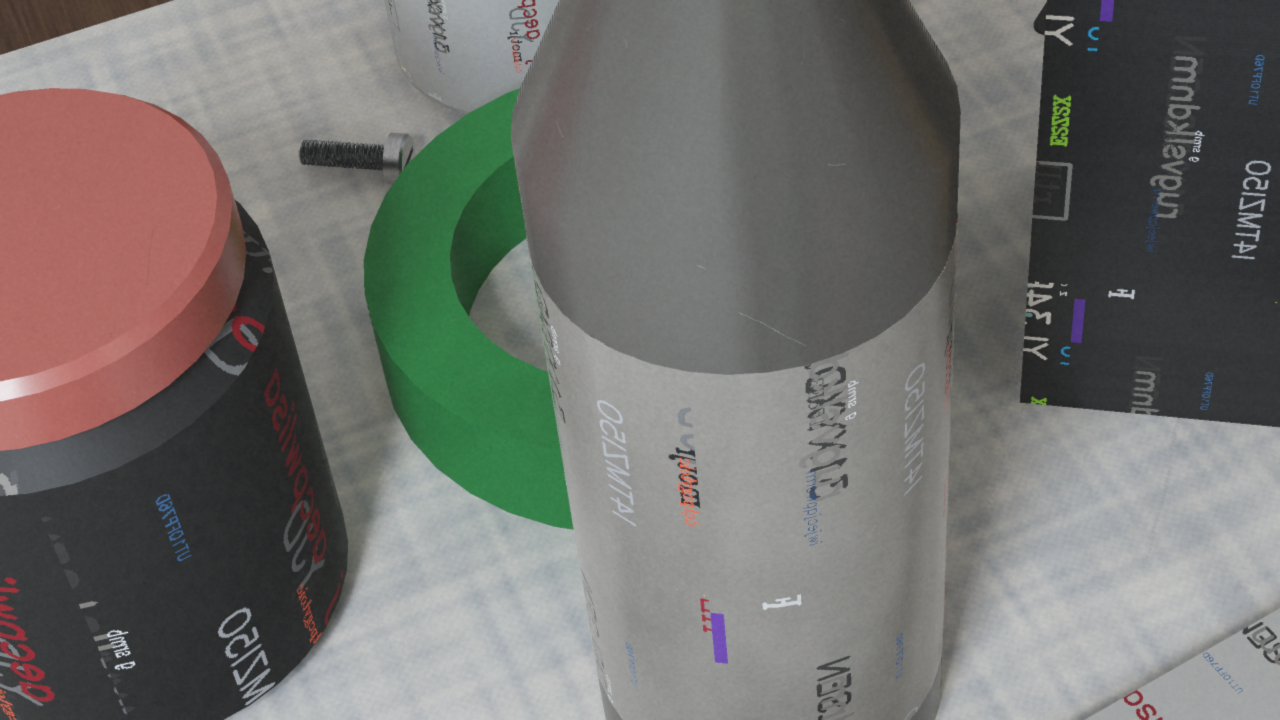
Tell me the distance from the camera to the surface at [779, 432]. Give it in centimeters. -> Around 31.3 cm
how far away is the bolt at pixel [361, 154] from the camera in this shot
Give it in centimeters. -> Around 50.3 cm
How much more distant than the surface at [953, 264] is the surface at [977, 192]? Give it in centimeters. -> Around 17.1 cm
Length of the straight line joining the bolt at pixel [361, 154] and the surface at [1111, 710]? Give it in centimeters. -> Around 21.3 cm
What distance separates the surface at [966, 272] from the camera? Give it in centimeters. -> Around 47.4 cm
How far from the camera would you say the surface at [1111, 710] is? Give it in centimeters. -> Around 38.2 cm
